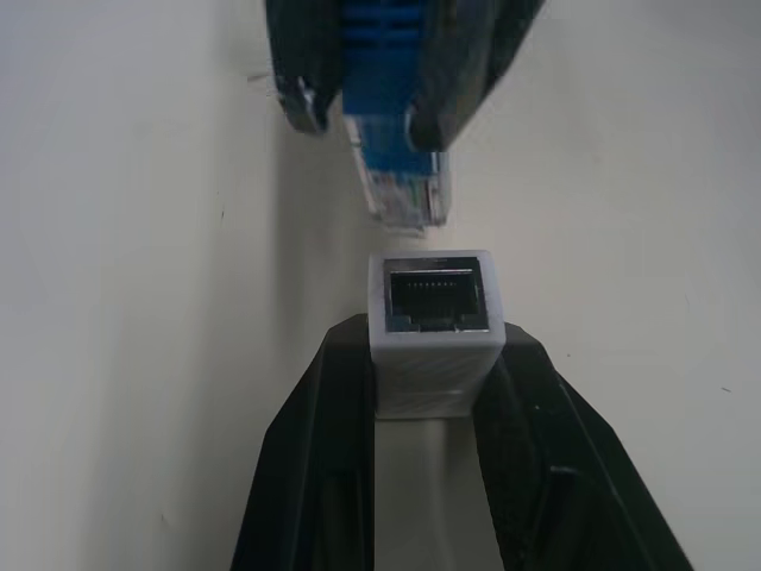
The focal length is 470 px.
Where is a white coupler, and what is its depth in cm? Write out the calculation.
Position in the image: (431, 327)
Endpoints: (370, 337), (503, 329)
Size in pixels = √((503 − 370)² + (337 − 329)²) = 133 px
Real size ≈ 2.0 cm
Distance from the camera = focal length × real size ÷ size in pixels = 470 × 2.0 ÷ 133 = 7.1 cm
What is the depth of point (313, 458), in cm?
6.1
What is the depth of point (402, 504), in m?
0.087
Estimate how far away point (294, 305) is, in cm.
10.5
